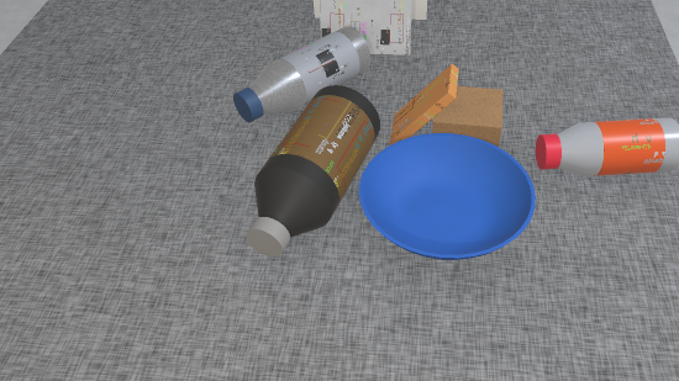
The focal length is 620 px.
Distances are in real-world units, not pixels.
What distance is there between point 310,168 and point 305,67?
6.4 in

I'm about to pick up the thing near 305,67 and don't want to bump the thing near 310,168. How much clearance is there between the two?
1.2 in

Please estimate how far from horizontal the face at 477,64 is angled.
0°

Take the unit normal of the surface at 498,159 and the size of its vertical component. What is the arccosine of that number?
57°

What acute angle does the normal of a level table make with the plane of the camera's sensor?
45°

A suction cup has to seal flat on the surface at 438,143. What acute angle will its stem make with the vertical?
58°

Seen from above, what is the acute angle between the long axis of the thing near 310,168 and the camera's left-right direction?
67°

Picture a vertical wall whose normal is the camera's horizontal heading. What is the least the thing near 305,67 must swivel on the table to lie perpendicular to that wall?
52°

